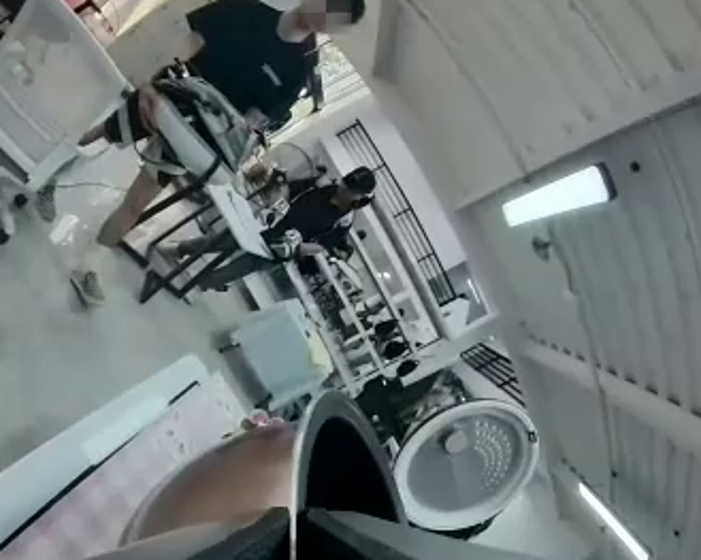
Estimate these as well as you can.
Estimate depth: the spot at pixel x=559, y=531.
Around 326.6 centimetres.
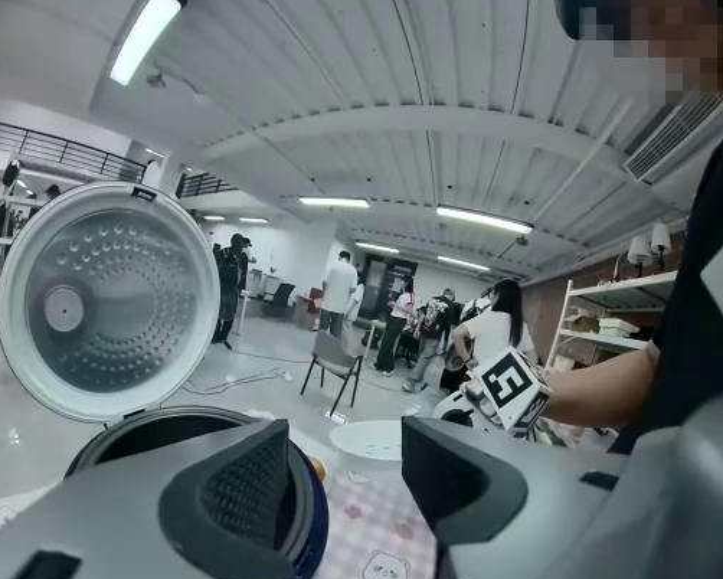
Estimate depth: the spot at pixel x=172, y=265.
Around 22.2 centimetres.
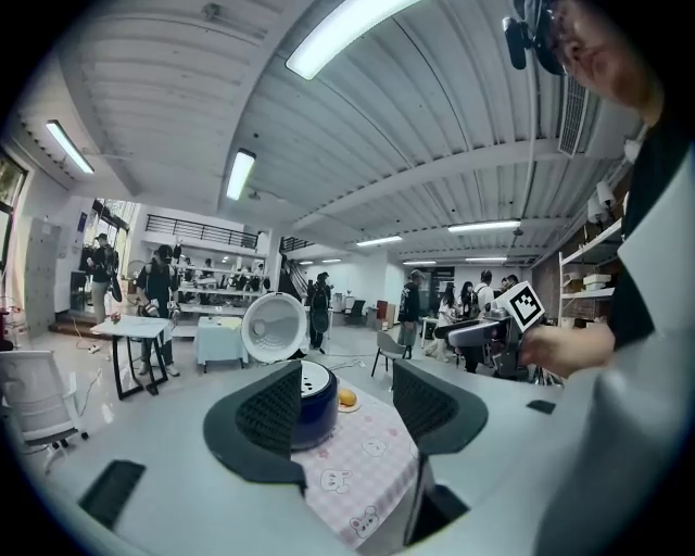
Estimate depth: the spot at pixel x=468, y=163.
Around 135.2 centimetres.
